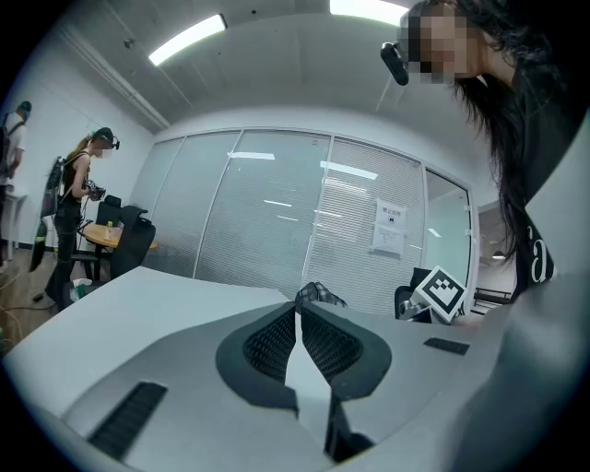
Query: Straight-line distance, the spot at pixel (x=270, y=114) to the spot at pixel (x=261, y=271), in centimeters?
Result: around 179.6 cm
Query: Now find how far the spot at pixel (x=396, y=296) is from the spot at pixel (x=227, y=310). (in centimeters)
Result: around 101.2 cm
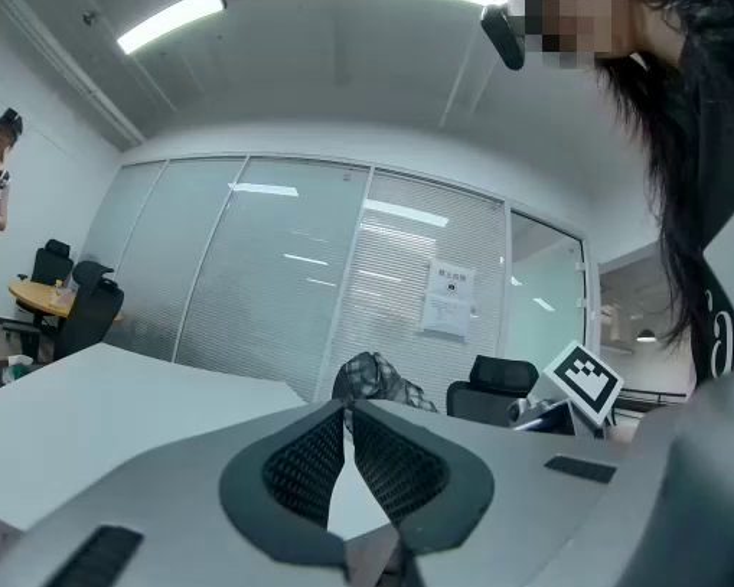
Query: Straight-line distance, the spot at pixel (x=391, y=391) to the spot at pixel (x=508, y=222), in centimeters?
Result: around 177.2 cm
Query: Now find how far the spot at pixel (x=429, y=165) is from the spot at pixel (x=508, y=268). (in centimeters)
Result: around 97.3 cm
